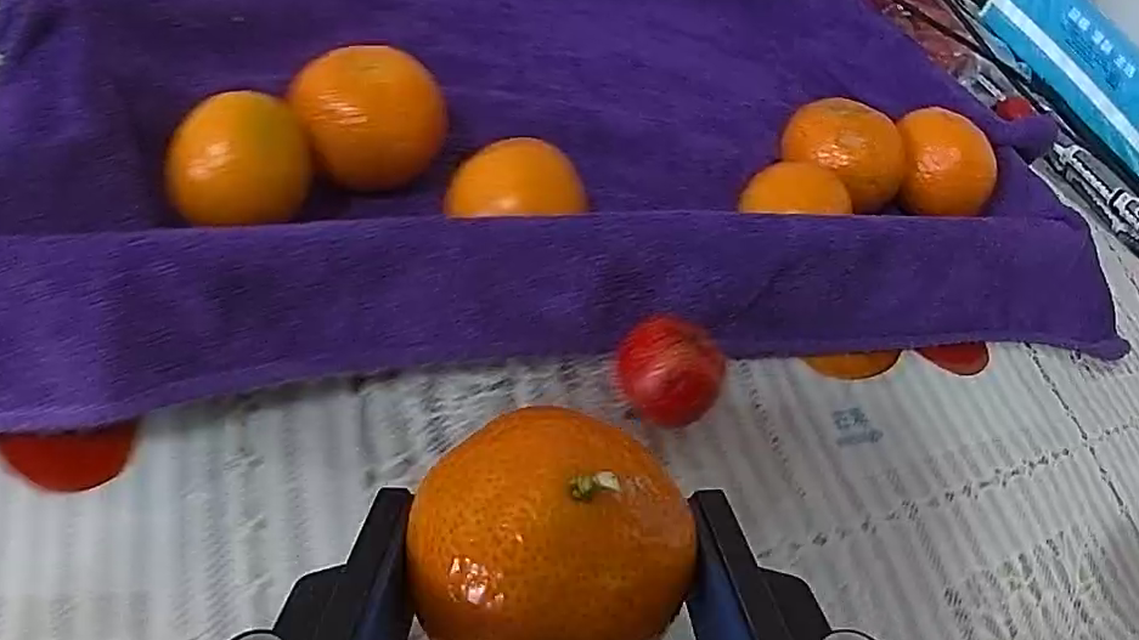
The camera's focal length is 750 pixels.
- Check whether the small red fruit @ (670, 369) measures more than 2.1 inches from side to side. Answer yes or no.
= no
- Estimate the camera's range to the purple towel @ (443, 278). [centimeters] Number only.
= 14.4
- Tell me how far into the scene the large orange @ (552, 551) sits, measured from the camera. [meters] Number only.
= 0.089
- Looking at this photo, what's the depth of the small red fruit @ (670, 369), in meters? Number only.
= 0.155
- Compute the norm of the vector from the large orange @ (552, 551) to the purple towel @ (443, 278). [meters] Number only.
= 0.069
